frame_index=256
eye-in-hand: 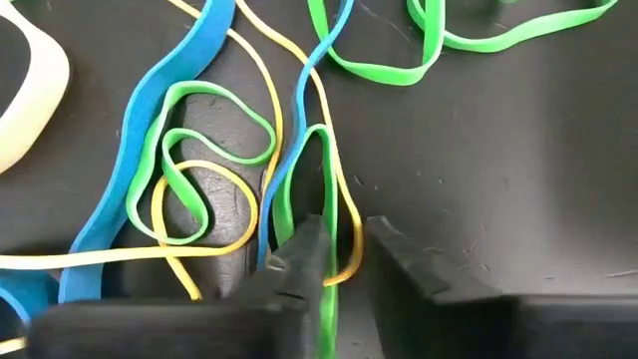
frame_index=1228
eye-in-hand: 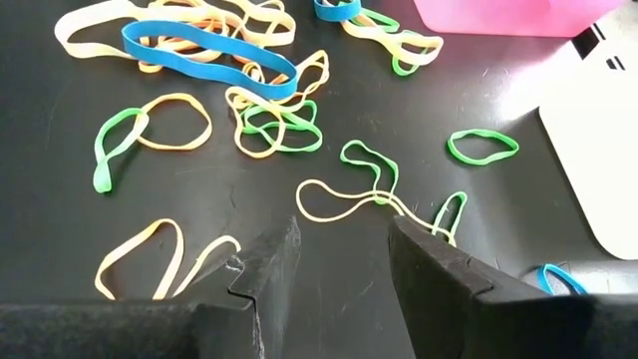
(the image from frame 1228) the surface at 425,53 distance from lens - 0.36 m
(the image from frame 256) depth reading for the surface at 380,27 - 0.11 m
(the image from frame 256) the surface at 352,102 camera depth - 0.11 m
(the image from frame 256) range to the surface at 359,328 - 0.10 m
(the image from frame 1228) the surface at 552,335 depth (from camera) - 0.04 m
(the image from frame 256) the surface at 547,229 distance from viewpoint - 0.11 m
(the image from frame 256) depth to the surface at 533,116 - 0.11 m
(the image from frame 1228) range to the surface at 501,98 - 0.36 m
